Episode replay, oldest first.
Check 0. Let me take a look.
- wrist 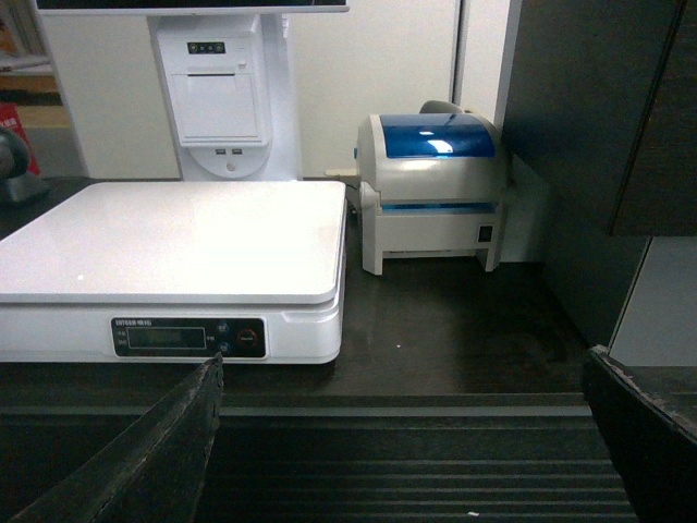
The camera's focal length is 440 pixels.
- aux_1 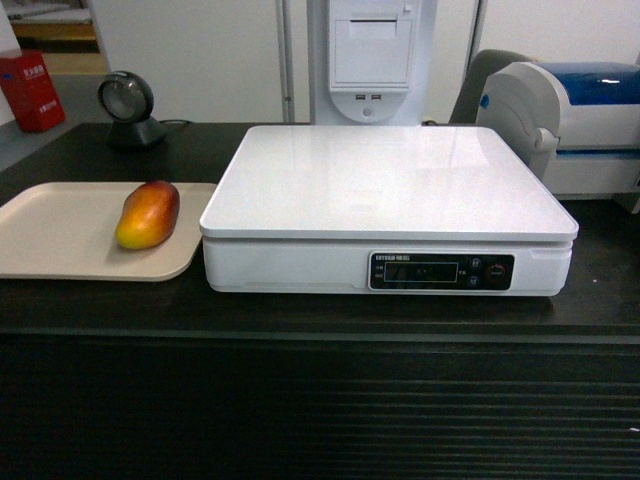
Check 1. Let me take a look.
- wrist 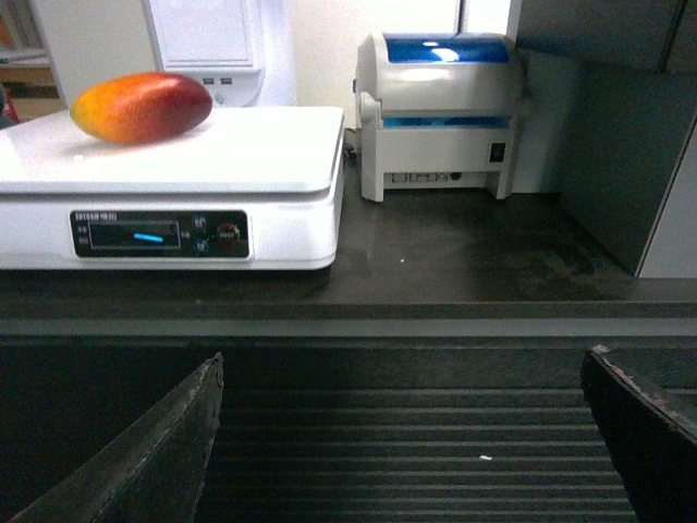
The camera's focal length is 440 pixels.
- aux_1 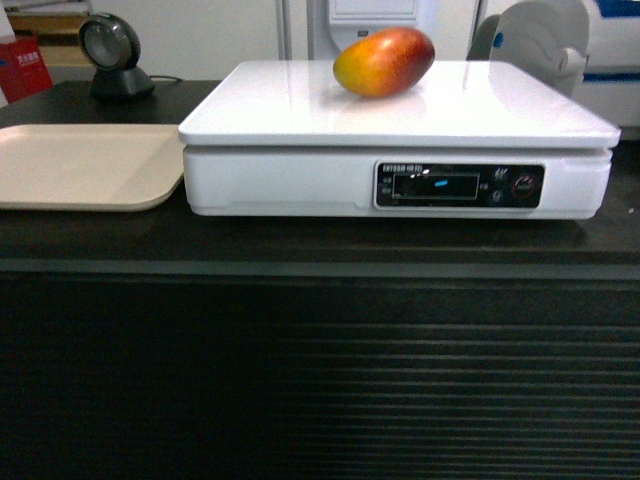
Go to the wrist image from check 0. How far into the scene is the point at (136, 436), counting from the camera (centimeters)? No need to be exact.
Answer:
8 centimeters
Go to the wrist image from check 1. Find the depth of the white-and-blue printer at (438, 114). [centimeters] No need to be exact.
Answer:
46 centimeters
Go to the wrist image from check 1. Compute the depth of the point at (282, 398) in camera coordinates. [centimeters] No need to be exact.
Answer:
37 centimeters
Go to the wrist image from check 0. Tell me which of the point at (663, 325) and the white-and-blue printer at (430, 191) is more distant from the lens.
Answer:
the white-and-blue printer at (430, 191)
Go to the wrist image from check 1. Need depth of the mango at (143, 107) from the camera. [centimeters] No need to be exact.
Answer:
37 centimeters
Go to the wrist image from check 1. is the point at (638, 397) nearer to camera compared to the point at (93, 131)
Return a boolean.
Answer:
true
